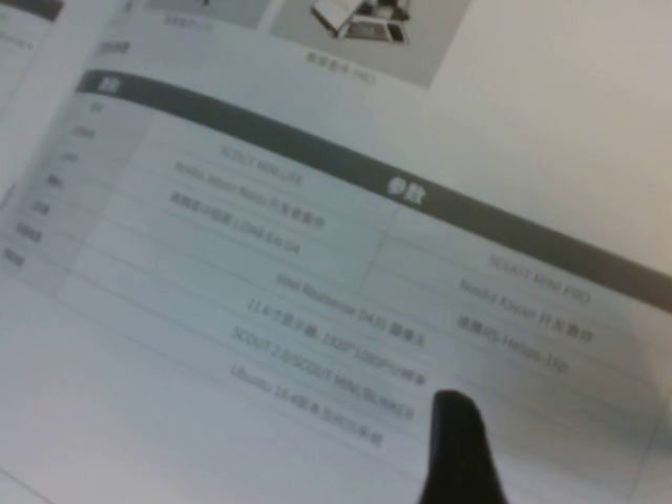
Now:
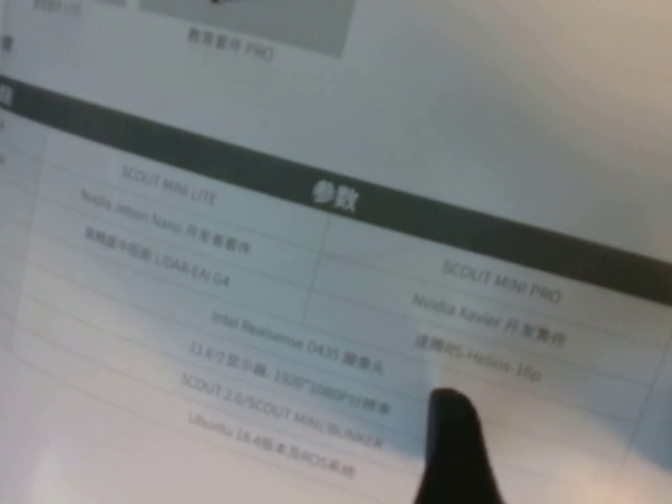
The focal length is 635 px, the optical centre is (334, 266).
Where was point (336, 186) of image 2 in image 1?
[408, 183]
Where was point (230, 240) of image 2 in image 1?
[307, 215]
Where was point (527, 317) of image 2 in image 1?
[559, 313]
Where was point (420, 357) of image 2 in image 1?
[460, 337]
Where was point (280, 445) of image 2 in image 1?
[315, 405]
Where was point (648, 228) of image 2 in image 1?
[661, 252]
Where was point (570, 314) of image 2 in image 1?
[595, 314]
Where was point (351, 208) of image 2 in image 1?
[418, 202]
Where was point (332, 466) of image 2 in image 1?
[361, 432]
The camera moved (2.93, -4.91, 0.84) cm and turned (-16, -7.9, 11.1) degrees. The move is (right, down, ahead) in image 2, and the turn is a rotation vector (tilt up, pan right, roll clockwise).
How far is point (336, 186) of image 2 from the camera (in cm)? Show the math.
Same point in image 1: (408, 183)
Lens distortion: small
Without the rotation = (408, 183) rotated by (16, 7.9, -11.1) degrees = (471, -37)
Shift in y = -37 - 186 = -223 px
Pixels from centre = -37 - 266 = -303 px
Depth = (focal length * move down - pixels from centre * move ahead) / shift = (635 * (-4.91) - (-303) * 0.84) / (-223) = (-3117.85 - (-254.52)) / (-223) = -2863.33 / (-223) = 12.8 cm
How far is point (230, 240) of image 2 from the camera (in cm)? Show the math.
Same point in image 1: (307, 215)
Lens distortion: small
Without the rotation = (307, 215) rotated by (16, 7.9, -11.1) degrees = (368, 26)
Shift in y = 26 - 240 = -214 px
Pixels from centre = 26 - 266 = -240 px
Depth = (focal length * move down - pixels from centre * move ahead) / shift = (635 * (-4.91) - (-240) * 0.84) / (-214) = (-3117.85 - (-201.6)) / (-214) = -2916.25 / (-214) = 13.6 cm
